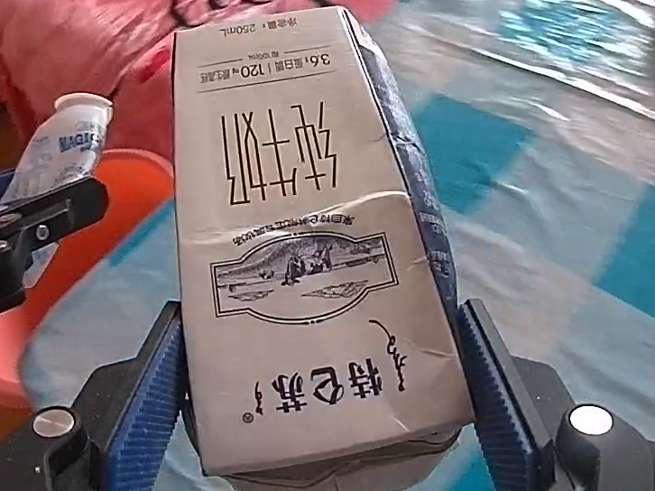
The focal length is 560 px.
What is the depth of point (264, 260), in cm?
10.9
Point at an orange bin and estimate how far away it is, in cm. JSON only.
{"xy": [137, 180], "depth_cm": 44.2}
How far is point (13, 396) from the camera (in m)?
0.30
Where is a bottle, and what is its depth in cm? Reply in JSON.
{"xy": [62, 152], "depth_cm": 22.1}
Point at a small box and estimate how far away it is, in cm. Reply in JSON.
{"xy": [318, 294], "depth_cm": 10.3}
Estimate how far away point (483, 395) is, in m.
0.09
